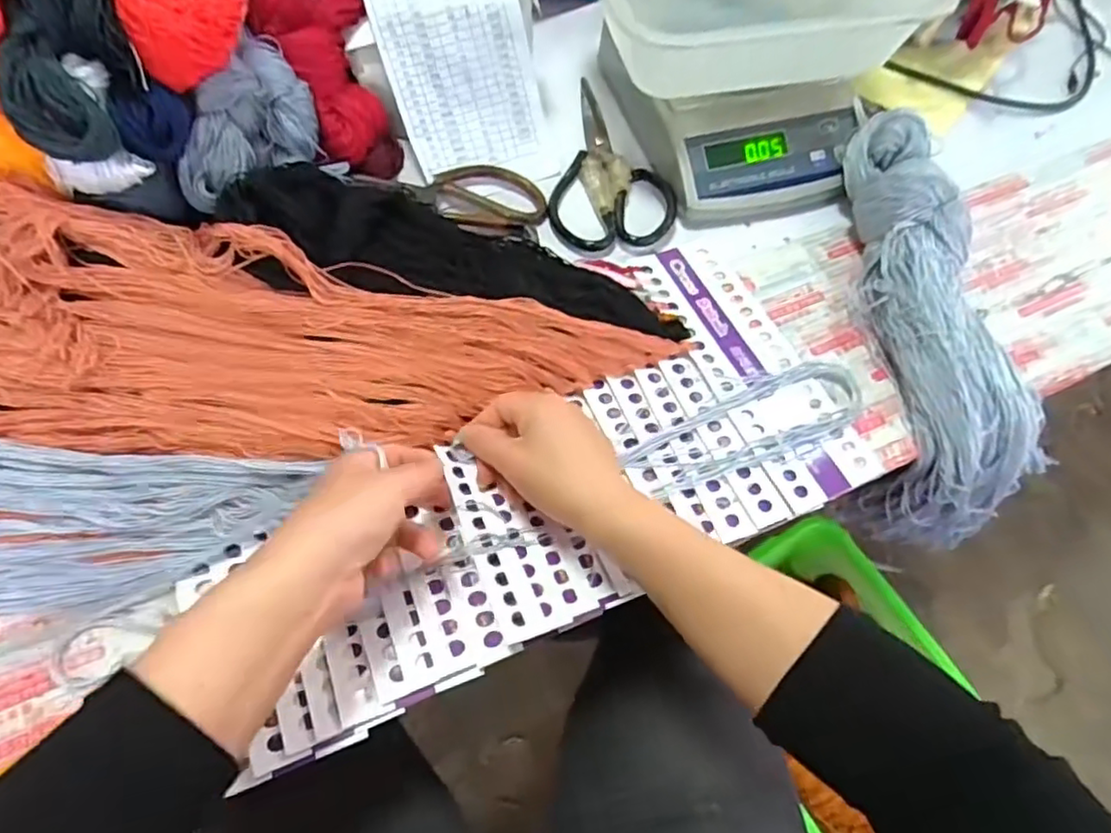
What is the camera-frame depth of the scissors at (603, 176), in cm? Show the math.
Edges: (583, 77), (583, 252)
Physical size parallel to the image plane ≈ 15.9 cm
Apparent size = 252 − 77 = 175 px
Focal length ≈ 650 px
Depth = focal length × physical size ÷ apparent size = 650 × 15.9 ÷ 175 = 59.1 cm
